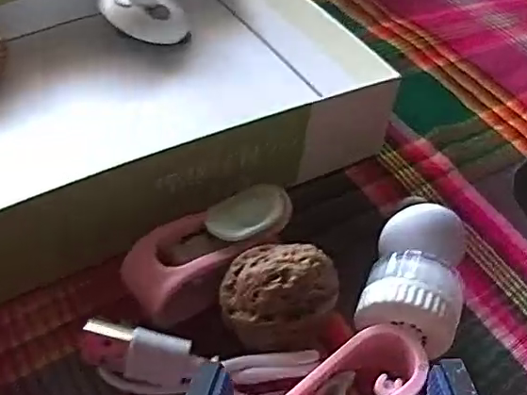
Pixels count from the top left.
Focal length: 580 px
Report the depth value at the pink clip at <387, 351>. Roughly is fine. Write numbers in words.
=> one hundred forty-three millimetres
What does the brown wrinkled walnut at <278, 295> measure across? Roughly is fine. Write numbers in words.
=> twenty-nine millimetres
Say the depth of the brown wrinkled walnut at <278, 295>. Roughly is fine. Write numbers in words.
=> one hundred thirty-five millimetres
